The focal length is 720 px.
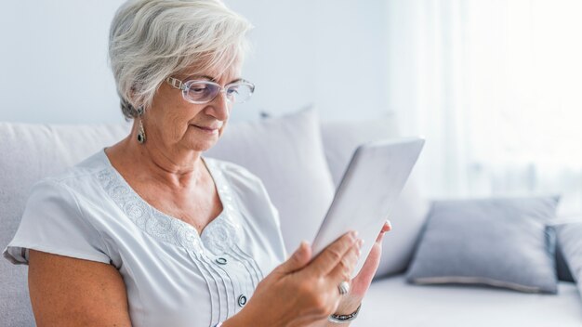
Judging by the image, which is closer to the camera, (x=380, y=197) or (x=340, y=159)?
(x=380, y=197)

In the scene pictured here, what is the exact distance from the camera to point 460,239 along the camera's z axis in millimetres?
2166

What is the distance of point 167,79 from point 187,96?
0.05 meters

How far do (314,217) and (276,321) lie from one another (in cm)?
98

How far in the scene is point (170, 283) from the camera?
129 centimetres

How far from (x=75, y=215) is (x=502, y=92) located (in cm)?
199

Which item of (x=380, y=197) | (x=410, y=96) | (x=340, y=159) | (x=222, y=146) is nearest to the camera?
(x=380, y=197)

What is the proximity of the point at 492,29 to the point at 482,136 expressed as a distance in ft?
1.37

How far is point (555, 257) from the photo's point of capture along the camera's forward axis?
218cm

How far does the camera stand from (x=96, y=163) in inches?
54.0

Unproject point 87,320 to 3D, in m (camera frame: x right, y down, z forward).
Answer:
(-0.33, 0.26, 1.17)

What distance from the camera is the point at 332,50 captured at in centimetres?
282

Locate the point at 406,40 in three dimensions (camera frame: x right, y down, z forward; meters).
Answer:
(0.48, -0.51, 3.00)

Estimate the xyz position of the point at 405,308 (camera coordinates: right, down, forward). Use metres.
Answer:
(0.30, 0.38, 1.90)

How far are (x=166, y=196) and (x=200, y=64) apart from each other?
0.89ft

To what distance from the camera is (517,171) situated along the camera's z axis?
9.14 feet

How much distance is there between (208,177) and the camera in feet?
5.21

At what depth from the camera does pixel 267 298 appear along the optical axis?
1050 mm

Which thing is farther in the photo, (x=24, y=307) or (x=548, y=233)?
(x=548, y=233)

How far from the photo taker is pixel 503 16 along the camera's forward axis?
2770 mm

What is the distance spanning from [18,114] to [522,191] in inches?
75.4

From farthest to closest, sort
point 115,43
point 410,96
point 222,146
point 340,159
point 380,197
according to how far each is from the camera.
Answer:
point 410,96
point 340,159
point 222,146
point 115,43
point 380,197
